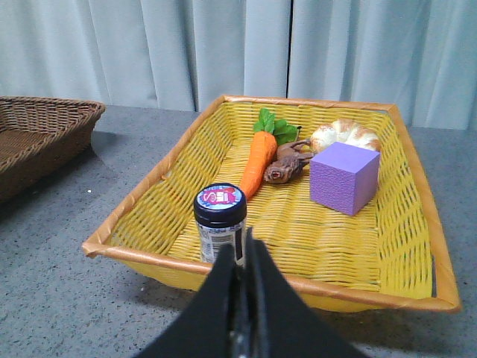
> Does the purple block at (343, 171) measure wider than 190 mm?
no
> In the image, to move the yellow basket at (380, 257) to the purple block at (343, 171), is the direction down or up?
up
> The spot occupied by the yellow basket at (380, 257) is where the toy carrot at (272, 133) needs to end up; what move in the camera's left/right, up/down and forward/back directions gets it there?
right by 89 mm, down by 143 mm, back by 191 mm
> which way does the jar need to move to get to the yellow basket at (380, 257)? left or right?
right
